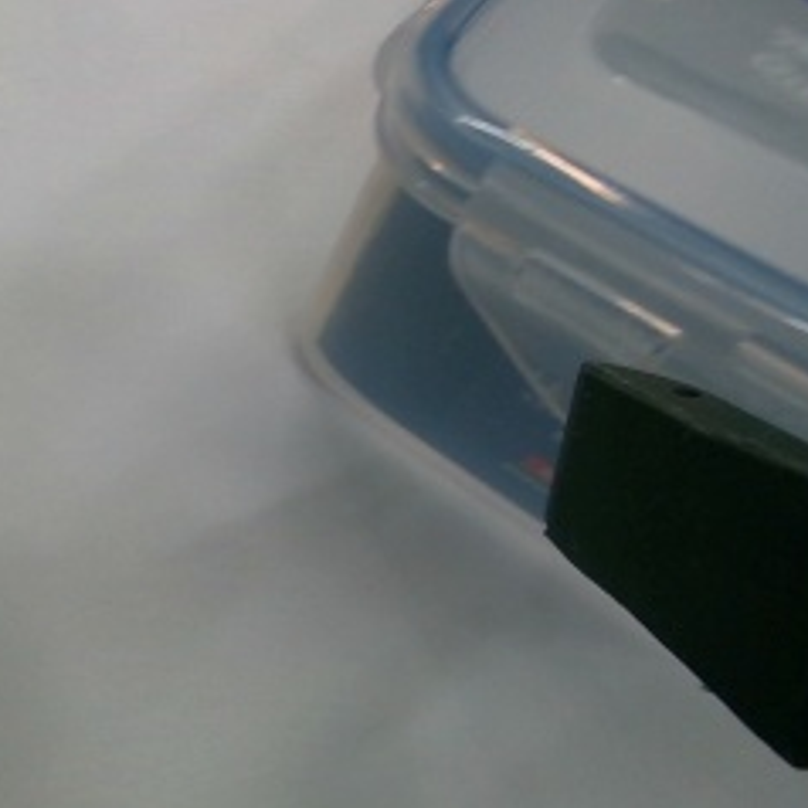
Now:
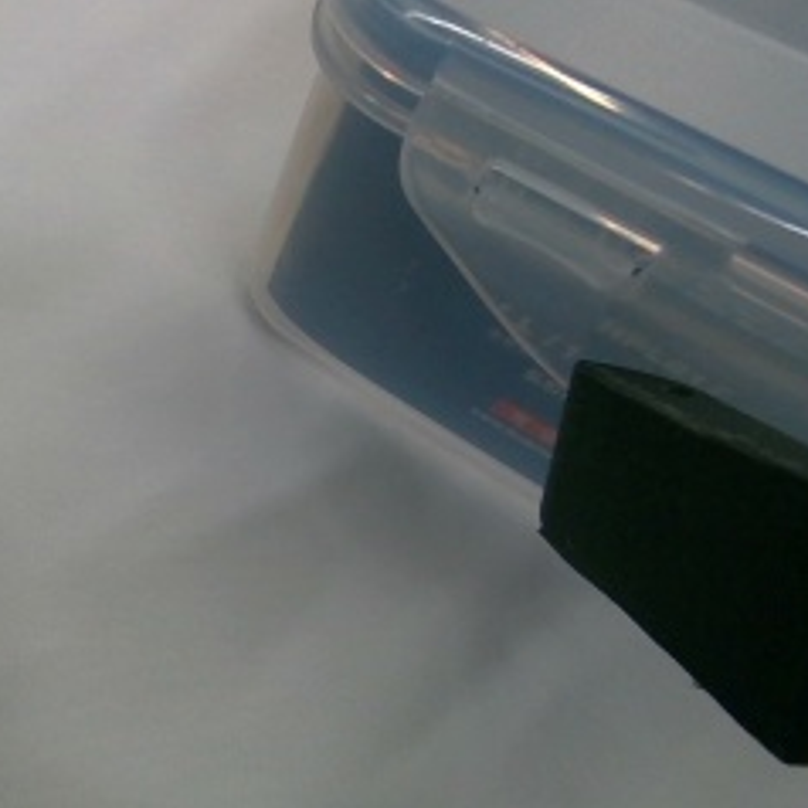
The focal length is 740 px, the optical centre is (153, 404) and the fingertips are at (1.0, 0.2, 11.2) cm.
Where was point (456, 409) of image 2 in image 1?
[488, 462]
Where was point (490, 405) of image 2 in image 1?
[520, 461]
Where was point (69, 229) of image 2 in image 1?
[135, 276]
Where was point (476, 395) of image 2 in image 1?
[507, 451]
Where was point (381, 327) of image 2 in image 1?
[422, 384]
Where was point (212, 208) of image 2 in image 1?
[264, 265]
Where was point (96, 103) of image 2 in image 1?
[162, 164]
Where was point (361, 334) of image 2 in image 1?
[403, 389]
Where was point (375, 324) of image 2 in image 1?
[416, 380]
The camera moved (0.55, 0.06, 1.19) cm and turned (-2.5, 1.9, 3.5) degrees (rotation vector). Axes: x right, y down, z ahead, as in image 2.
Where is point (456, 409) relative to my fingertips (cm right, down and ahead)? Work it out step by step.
Match in image 1: (488, 462)
Lens distortion: small
Without the rotation = (488, 462) rotated by (2.5, -1.9, -3.5) degrees = (460, 410)
Disparity in x = 460 - 456 = 4 px, too small to triangulate
Estimated depth ≈ 12.3 cm
Right of the camera = (x - centre x) * depth / focal length = (456 - 153) * 12.3 / 740 = 5.0 cm
Down from the camera = (y - centre y) * depth / focal length = (409 - 404) * 12.3 / 740 = 0.1 cm
Offset = (right, down, depth) - fingertips = (5.0, 0.1, 12.3) - (1.0, 0.2, 11.2) = (4.0, -0.1, 1.1) cm
Would closing now pinch that exact spot? maybe
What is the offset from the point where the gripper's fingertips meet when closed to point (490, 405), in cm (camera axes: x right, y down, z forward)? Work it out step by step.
Match in image 1: (520, 461)
Lens distortion: small
Without the rotation = (520, 461) rotated by (2.5, -1.9, -3.5) degrees = (491, 407)
Disparity in y = 407 - 405 = 2 px, too small to triangulate
Estimated depth ≈ 11.8 cm
Right of the camera = (x - centre x) * depth / focal length = (490 - 153) * 11.8 / 740 = 5.4 cm
Down from the camera = (y - centre y) * depth / focal length = (405 - 404) * 11.8 / 740 = 0.0 cm
Offset = (right, down, depth) - fingertips = (5.4, 0.0, 11.8) - (1.0, 0.2, 11.2) = (4.4, -0.2, 0.6) cm
Would closing now pinch that exact spot? maybe
